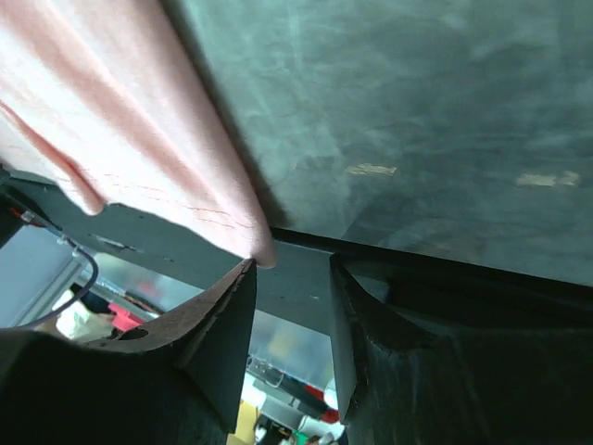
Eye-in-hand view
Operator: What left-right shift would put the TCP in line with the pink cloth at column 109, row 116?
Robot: Left by 2.3 inches.
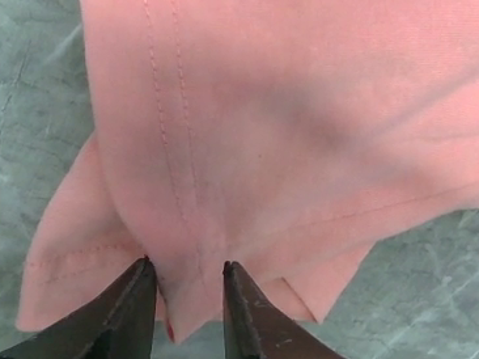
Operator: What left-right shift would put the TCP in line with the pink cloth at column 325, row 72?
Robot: Right by 1.4 inches.
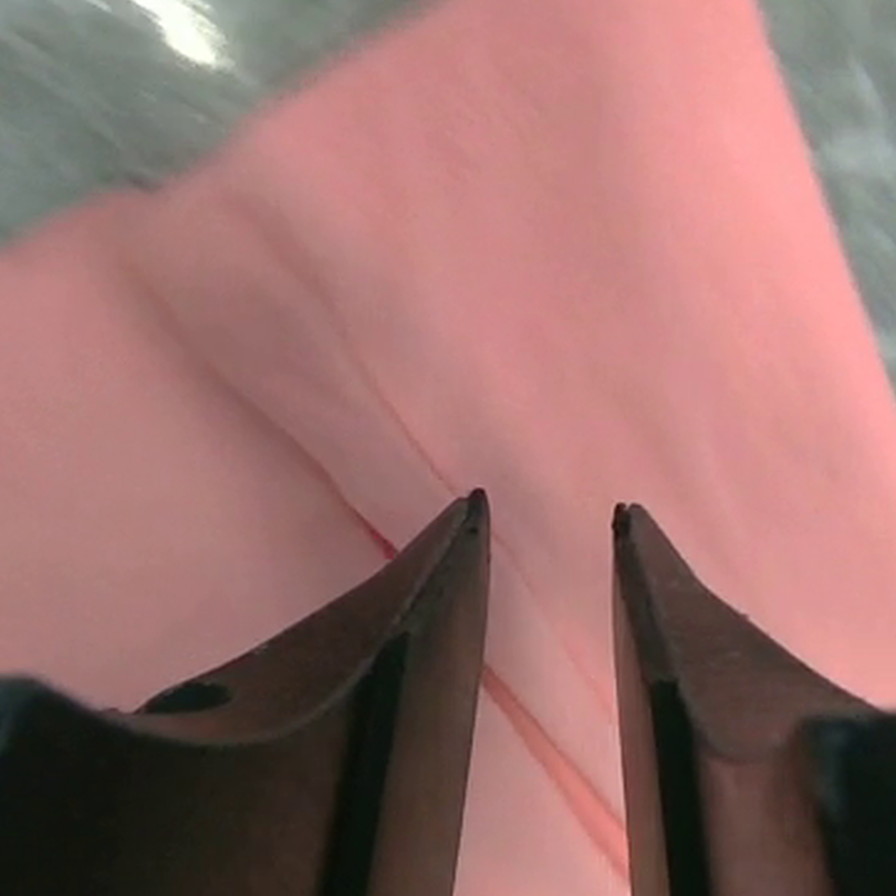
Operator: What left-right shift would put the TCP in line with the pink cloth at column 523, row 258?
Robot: Left by 0.3 inches.
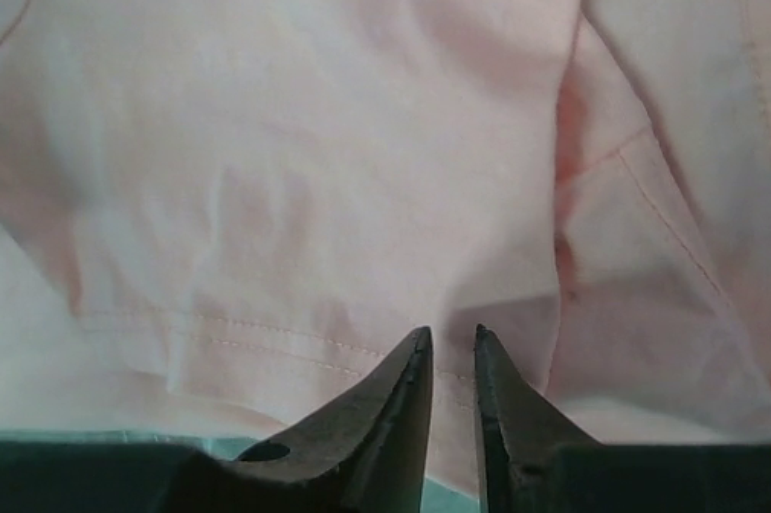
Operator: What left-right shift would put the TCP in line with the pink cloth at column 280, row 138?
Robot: Left by 1.9 inches.
